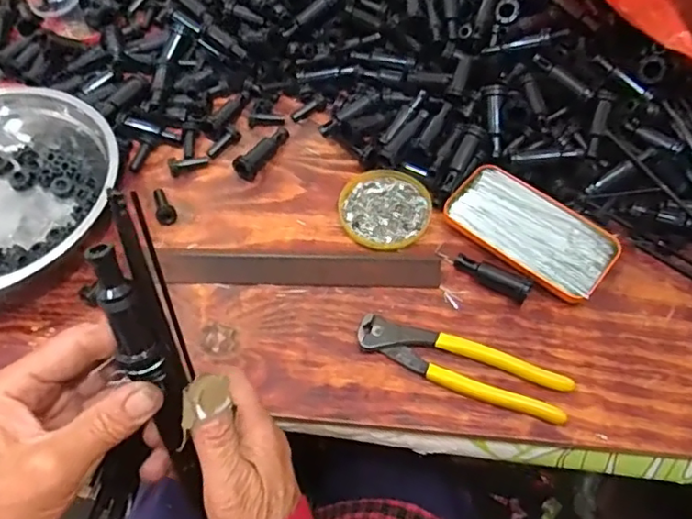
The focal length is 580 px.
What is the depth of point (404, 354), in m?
0.45
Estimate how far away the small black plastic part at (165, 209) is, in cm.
53.5
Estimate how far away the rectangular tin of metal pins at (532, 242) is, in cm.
51.4
